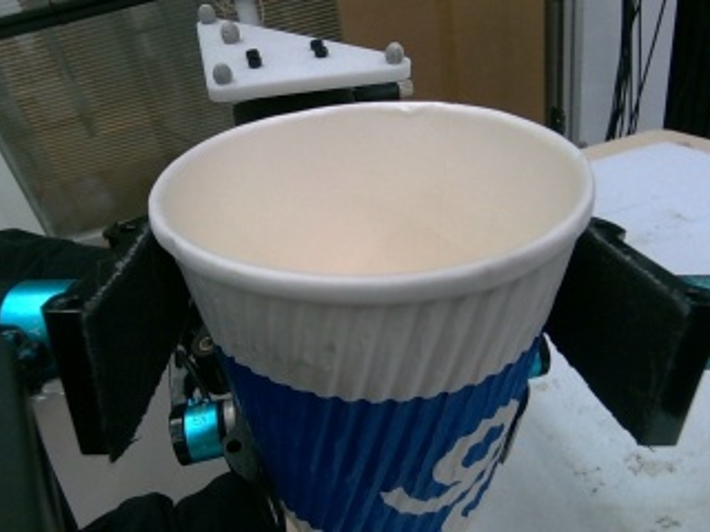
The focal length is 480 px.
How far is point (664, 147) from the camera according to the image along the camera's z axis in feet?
2.029

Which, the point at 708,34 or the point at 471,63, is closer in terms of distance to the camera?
the point at 708,34

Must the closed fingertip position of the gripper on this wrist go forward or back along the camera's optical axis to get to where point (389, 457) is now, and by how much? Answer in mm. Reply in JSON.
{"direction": "back", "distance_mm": 37}

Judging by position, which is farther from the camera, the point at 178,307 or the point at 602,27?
the point at 602,27

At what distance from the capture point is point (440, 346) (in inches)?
2.57

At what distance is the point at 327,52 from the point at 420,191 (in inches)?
2.57

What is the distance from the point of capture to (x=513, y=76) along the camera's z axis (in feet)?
6.660

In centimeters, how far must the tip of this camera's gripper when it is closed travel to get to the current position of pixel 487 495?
19.8

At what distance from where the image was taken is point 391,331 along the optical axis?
6.2 cm

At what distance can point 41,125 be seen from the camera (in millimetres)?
1820

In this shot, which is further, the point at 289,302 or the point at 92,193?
the point at 92,193

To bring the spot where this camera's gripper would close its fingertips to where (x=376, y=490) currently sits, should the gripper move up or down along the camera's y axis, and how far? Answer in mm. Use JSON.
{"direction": "down", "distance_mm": 31}

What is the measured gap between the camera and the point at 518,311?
0.226 feet

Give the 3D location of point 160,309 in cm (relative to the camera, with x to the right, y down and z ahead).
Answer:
(-3.5, 0.8, 8.5)

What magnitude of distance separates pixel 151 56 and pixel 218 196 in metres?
2.120

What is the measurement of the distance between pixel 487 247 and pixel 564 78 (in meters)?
2.288

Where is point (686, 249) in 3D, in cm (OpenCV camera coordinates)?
(27.6, -1.4, 42.1)

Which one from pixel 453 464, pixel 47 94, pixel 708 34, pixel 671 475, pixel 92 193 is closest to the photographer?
pixel 453 464

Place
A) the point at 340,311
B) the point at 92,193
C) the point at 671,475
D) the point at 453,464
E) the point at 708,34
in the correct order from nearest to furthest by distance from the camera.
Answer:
the point at 340,311 < the point at 453,464 < the point at 671,475 < the point at 708,34 < the point at 92,193

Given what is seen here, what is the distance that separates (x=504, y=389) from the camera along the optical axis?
7.9 centimetres

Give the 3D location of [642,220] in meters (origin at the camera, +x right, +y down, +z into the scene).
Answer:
(0.271, -0.043, 0.475)

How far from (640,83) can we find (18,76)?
2069mm

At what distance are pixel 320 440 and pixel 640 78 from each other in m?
1.510

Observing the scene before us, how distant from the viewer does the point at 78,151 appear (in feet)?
6.267

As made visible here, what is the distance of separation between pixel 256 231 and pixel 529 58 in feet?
7.279

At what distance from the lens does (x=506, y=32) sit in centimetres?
193.6

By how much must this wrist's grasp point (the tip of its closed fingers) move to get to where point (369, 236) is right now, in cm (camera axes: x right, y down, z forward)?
(0.2, -1.4, 0.4)
